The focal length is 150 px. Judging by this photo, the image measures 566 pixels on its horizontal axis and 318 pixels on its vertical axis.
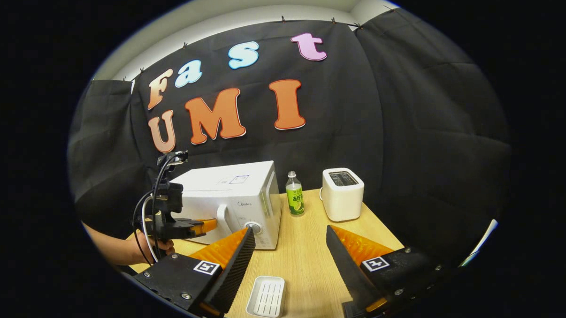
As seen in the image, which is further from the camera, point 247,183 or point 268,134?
point 268,134

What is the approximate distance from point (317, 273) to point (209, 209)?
335 mm

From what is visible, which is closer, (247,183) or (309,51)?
(247,183)

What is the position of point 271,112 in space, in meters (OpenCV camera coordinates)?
(-0.059, -0.279, 0.751)

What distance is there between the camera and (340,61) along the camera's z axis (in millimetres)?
667

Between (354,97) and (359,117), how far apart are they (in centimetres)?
13.8

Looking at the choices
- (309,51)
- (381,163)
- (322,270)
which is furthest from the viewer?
(381,163)

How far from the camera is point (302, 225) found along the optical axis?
496 mm

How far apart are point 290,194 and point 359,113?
0.64 metres

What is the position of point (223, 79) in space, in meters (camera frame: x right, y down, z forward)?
(-0.343, -0.521, 0.696)

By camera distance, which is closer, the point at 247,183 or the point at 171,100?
the point at 247,183

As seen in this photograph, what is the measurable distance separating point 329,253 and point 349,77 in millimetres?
961

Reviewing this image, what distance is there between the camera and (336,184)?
0.48m

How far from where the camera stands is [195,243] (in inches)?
15.61

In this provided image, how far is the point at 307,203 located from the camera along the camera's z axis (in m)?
0.66

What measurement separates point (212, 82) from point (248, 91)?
0.25 m

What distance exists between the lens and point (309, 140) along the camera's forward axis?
78.2cm

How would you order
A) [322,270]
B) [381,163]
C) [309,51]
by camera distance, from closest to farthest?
[322,270] → [309,51] → [381,163]

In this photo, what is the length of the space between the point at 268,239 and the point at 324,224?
235 millimetres

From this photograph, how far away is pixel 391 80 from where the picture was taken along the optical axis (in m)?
0.55

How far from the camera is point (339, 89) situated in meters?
0.71

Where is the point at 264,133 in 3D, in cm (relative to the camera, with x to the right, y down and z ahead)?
(-9.8, -15.4, 77.6)

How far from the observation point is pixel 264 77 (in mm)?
700
